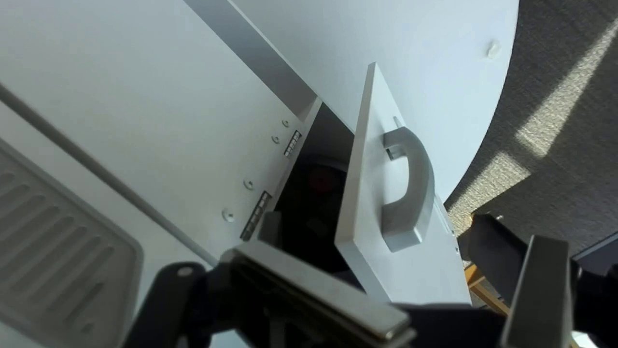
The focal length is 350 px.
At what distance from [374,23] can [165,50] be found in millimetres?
278

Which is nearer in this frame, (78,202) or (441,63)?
(78,202)

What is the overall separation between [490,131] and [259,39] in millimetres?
1042

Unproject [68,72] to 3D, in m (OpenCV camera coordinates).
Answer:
(-0.112, -0.048, 0.165)

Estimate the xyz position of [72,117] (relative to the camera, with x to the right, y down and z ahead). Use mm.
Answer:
(-103, -25, 153)

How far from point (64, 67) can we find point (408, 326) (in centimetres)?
18.2

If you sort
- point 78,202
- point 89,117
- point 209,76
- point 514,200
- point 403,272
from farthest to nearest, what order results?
point 514,200, point 209,76, point 403,272, point 89,117, point 78,202

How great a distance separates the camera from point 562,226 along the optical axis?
133.5cm

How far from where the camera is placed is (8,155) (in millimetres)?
126

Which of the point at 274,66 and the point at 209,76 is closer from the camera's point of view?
the point at 209,76

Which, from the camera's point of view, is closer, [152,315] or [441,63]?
[152,315]

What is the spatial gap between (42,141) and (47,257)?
0.049 metres

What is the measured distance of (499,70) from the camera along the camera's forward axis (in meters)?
0.429

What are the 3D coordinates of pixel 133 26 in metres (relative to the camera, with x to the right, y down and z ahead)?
(-0.109, -0.092, 0.218)

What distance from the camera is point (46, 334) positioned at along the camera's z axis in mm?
104

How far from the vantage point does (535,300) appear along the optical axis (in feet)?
0.279

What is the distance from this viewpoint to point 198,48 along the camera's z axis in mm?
263

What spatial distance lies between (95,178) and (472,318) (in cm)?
14.5

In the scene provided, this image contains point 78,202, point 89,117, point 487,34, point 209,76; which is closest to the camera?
point 78,202

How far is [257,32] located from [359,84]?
14.7cm

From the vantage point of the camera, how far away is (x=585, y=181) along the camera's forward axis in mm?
1227

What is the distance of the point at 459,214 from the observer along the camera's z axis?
1389 millimetres

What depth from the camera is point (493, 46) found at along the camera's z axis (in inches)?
16.35
